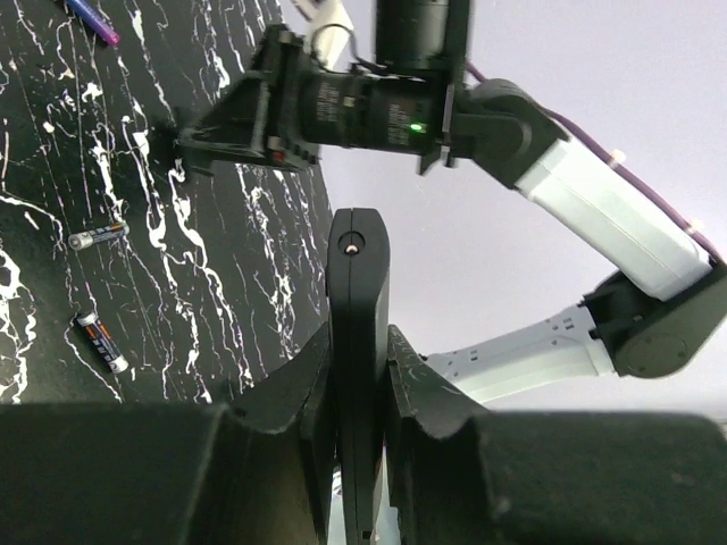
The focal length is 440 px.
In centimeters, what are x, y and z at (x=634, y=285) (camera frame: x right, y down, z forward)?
(25.5, 0.8, 41.7)

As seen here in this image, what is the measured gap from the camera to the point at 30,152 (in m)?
0.26

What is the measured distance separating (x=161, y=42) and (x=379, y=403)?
421 millimetres

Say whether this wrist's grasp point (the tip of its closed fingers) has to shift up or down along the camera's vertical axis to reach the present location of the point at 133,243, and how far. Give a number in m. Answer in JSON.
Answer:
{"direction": "up", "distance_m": 0.043}

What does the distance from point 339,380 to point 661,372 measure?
426mm

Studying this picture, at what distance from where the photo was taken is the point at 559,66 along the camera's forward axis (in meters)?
0.70

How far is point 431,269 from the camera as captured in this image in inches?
32.34

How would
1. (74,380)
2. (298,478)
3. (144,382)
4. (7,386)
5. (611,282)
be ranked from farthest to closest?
1. (611,282)
2. (144,382)
3. (74,380)
4. (7,386)
5. (298,478)

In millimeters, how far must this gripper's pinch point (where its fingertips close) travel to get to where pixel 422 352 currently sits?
735

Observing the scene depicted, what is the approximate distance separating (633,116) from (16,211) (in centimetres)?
78.7

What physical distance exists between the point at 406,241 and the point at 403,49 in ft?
1.72

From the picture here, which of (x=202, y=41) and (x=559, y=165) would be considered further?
(x=202, y=41)

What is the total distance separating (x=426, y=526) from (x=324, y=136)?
1.089ft

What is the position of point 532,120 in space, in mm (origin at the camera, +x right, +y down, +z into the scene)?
(120, -112, 317)

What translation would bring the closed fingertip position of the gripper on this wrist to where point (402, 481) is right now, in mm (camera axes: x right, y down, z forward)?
(8, 17, -72)

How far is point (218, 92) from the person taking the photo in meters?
0.48

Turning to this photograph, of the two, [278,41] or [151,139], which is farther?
[151,139]

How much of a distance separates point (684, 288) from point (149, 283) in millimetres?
438

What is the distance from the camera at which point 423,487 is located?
0.182ft

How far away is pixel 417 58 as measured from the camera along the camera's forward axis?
0.31 m

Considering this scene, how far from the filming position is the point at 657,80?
66.7 cm

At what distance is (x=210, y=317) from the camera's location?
392 millimetres

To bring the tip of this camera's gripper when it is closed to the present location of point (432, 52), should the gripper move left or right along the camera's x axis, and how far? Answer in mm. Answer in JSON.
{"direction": "right", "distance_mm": 49}

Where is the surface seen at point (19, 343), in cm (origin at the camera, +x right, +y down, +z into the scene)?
(-18.3, 3.5, 23.2)

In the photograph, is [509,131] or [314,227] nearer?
[509,131]

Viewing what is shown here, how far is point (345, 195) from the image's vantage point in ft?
2.71

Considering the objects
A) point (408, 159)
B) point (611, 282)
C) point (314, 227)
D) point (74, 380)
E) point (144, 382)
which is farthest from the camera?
point (408, 159)
